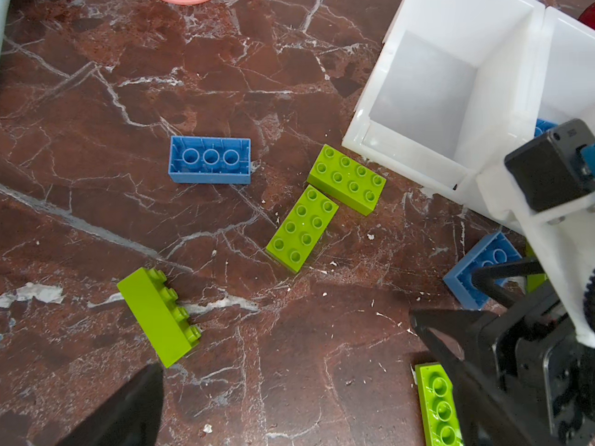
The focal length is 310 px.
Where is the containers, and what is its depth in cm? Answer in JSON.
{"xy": [465, 15], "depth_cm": 30.5}
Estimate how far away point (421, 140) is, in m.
0.314
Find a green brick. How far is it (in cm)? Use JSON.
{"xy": [159, 314], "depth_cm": 21.0}
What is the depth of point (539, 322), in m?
0.154
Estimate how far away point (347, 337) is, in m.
0.256
